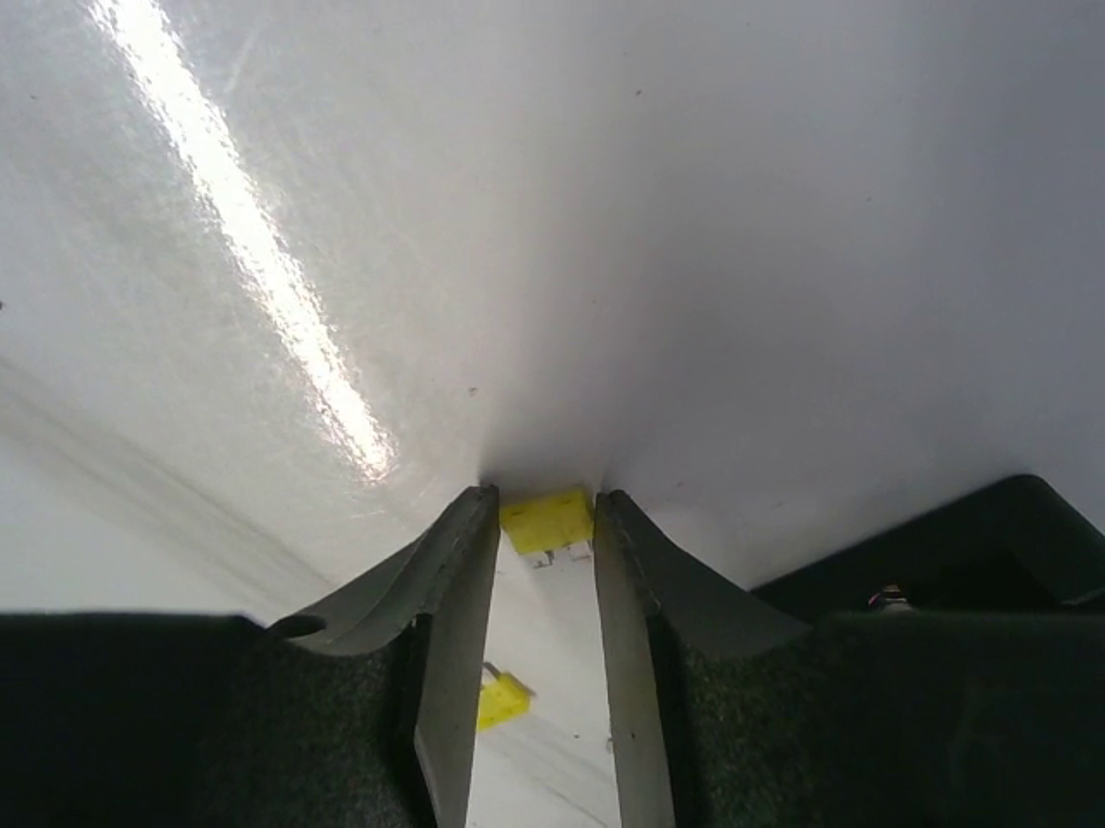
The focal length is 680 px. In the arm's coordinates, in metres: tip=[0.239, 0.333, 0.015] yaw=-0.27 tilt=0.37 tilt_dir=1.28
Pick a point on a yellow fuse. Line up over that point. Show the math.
Yellow fuse: at (543, 525)
Going straight down, the gripper lands at: (531, 500)
Error right in the image: about 0.003 m
Error up in the image: about -0.006 m
Image right, in the arm's axes = (cos(yaw), sin(yaw)) = (cos(-0.27), sin(-0.27)) = (0.964, -0.267)
Image up, in the arm's axes = (-sin(yaw), cos(yaw)) = (0.267, 0.964)
Move = error right * image right + error up * image up = 0.003 * (0.964, -0.267) + (-0.006) * (0.267, 0.964) = (0.001, -0.007) m
Goal = tip + move = (0.239, 0.333) + (0.001, -0.007) = (0.240, 0.326) m
Length of the move = sqrt(0.001^2 + (-0.007)^2) = 0.007 m
Lined up already (within 0.02 m)? 0.007 < 0.02, so yes
